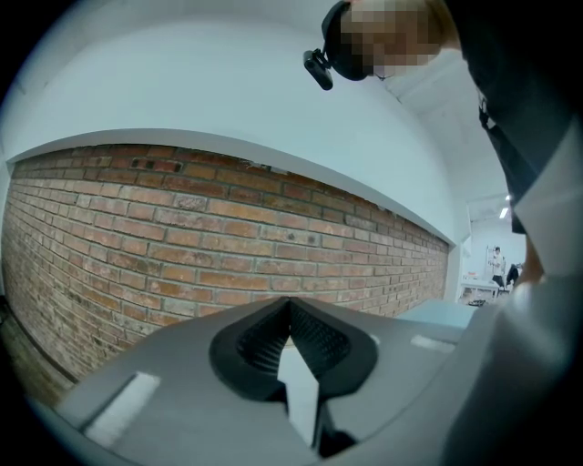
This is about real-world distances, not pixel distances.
For the log: distance between the point at [176, 303] and the point at [329, 302]? -> Approximately 0.569 m
Which is nearer to the camera, would you say: the point at [311, 354] or the point at [192, 231]? -> The point at [311, 354]
Please report the distance between the lens and the point at [176, 303]. -> Approximately 0.334 m
Calculate the distance from the point at [192, 231] to the point at [180, 297]. -> Approximately 0.215 m
What's the distance from my viewpoint to the point at [329, 302]? -> Approximately 0.529 m
Camera-to-point at [187, 294] range? -> Approximately 0.351 m
Tell me how far into the scene the point at [180, 297] sits, measured from the camera. -> Approximately 0.342 m
